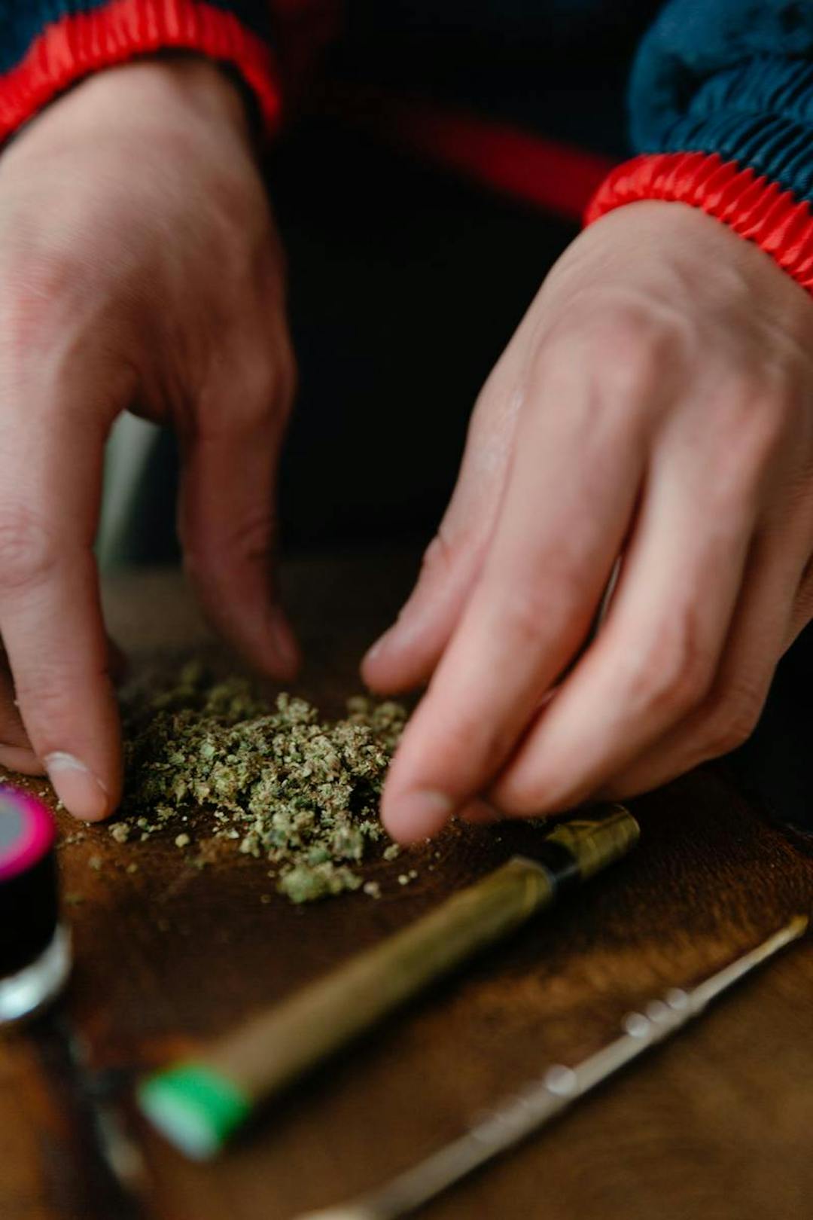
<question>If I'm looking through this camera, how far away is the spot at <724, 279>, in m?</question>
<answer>about 0.310m</answer>
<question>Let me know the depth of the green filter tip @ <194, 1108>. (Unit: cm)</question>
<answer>about 25.1cm</answer>
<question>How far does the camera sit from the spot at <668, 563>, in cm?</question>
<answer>about 28.7cm</answer>
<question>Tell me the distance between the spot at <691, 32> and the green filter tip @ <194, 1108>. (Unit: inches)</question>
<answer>about 9.5in</answer>
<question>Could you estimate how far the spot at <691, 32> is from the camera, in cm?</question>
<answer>about 35.4cm</answer>
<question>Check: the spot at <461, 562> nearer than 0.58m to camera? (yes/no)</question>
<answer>yes</answer>
